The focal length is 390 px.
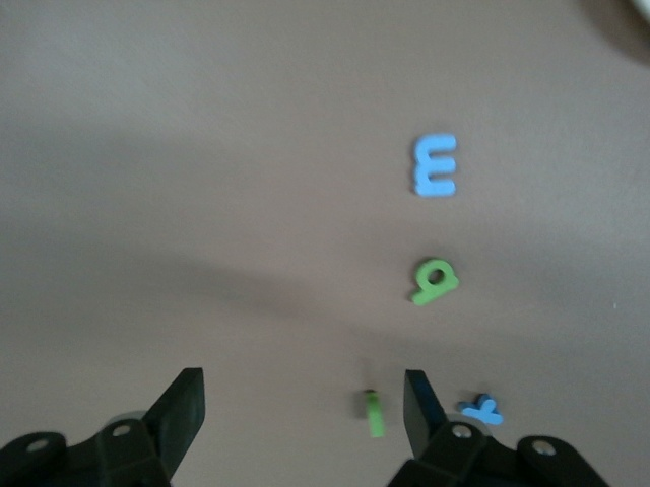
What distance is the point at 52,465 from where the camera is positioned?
3.83 inches

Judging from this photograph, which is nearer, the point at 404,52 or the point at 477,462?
the point at 477,462

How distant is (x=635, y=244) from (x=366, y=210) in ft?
0.587

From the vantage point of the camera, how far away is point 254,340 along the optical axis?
0.275 meters

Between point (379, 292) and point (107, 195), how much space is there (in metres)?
0.190

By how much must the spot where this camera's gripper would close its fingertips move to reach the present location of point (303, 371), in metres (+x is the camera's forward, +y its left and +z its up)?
(0.116, 0.008, -0.026)

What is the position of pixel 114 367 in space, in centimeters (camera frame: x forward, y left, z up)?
(28.1, 15.4, -8.6)

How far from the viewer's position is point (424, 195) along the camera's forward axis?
25.1cm

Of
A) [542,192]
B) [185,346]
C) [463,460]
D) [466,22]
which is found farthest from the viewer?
[185,346]

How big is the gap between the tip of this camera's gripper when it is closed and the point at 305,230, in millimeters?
119

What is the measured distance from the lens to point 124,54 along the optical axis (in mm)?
237

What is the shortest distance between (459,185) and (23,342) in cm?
32.0

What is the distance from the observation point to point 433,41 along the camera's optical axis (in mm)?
233

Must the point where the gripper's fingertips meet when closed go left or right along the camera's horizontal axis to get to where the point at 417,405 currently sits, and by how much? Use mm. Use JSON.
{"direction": "right", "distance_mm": 39}

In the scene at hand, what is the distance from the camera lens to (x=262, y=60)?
0.236 m

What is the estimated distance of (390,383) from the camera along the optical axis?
0.281m

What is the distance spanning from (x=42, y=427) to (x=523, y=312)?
0.360m

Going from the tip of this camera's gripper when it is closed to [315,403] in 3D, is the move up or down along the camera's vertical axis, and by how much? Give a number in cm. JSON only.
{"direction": "down", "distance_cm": 5.1}

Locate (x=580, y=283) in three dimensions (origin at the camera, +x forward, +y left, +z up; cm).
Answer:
(26.3, -17.0, -2.4)

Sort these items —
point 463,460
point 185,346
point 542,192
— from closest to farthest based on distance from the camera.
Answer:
point 463,460, point 542,192, point 185,346

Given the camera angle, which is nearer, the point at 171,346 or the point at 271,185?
the point at 271,185

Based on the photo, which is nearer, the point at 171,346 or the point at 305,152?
the point at 305,152

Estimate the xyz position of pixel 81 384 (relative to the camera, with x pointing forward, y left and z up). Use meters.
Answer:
(0.284, 0.180, -0.099)

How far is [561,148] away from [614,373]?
16.6cm

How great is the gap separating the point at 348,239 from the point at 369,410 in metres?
0.119

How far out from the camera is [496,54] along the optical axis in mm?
234

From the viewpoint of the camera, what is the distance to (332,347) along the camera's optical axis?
10.85 inches
